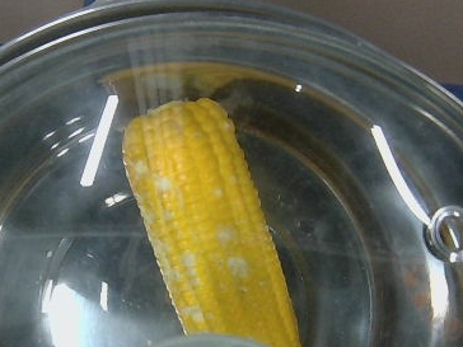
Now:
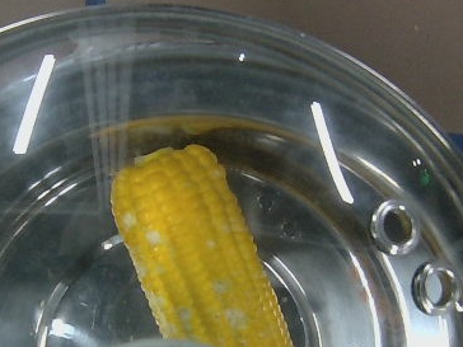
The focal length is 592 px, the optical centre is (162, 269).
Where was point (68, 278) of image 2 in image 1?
[74, 231]
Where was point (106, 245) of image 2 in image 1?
[115, 196]
